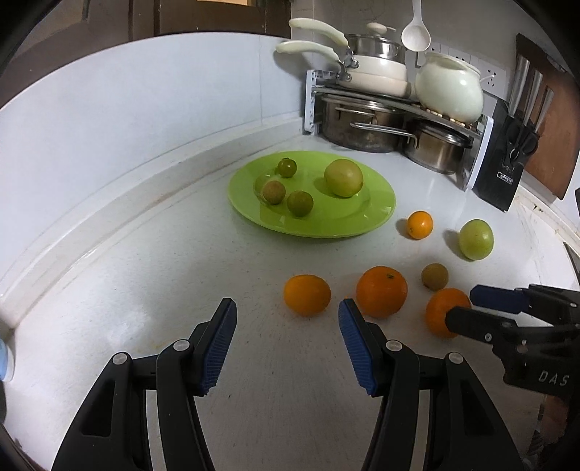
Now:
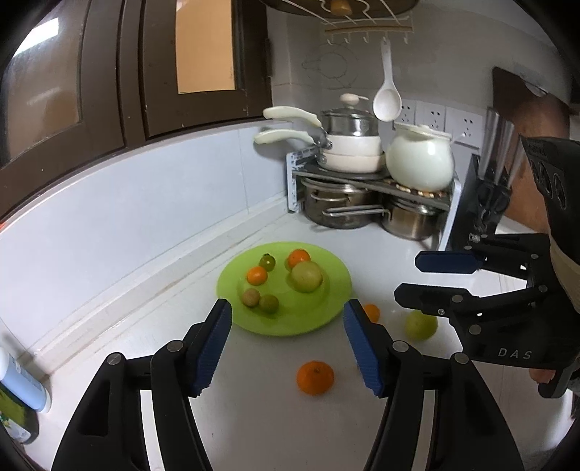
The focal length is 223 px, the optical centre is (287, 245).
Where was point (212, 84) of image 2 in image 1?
out of view
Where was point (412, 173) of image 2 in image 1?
[444, 98]
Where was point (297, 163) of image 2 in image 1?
[317, 83]
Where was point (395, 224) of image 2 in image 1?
[421, 151]
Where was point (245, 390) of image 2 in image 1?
[277, 317]
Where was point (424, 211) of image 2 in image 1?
[452, 141]
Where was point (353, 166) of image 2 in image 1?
[379, 86]
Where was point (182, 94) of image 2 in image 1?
[200, 1]
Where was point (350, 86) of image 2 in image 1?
[375, 20]
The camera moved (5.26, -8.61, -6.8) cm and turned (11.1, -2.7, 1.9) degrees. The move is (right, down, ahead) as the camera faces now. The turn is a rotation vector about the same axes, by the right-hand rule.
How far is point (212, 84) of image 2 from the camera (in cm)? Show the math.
Same point in image 1: out of view, so can't triangulate
Depth by eye ≈ 39.2 cm
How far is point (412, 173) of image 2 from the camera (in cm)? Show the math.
Same point in image 1: (444, 98)
Lens distortion: too large to triangulate
Depth by eye ≈ 36.2 cm
